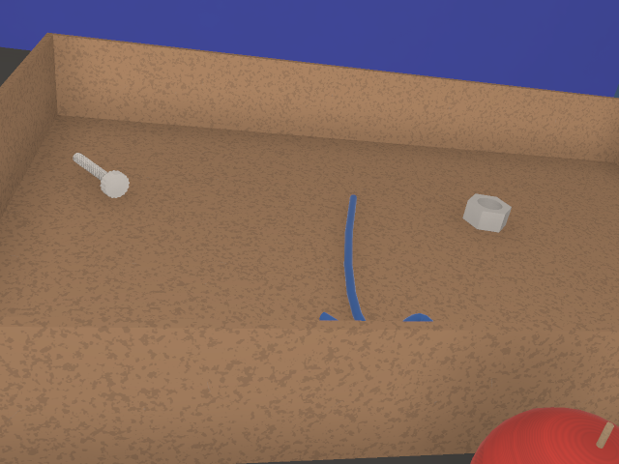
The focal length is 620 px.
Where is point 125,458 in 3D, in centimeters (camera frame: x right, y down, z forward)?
(-7.6, 9.4, 26.3)

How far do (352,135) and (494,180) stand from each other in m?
0.148

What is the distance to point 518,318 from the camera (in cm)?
39.7

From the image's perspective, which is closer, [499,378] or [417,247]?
[499,378]

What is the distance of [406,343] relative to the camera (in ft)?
0.836

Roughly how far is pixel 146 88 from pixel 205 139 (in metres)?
0.071

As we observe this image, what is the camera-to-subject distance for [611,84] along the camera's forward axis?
0.907 metres

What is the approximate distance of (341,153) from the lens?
0.601 m

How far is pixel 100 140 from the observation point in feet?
1.788

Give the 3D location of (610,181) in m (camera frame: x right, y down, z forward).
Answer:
(0.316, -0.053, 0.642)

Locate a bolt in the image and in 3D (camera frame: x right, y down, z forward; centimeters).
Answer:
(109,181), at (-14.1, -3.6, 45.0)

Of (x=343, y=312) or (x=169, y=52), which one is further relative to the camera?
(x=169, y=52)

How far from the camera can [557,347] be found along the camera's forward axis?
27.0 cm

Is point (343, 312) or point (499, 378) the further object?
point (343, 312)

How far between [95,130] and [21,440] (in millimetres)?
364

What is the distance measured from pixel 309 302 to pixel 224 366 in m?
0.140

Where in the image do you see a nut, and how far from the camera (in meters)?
(486, 216), 0.494 meters

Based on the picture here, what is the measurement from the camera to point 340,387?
26.1 centimetres

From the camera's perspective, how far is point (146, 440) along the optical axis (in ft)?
0.851
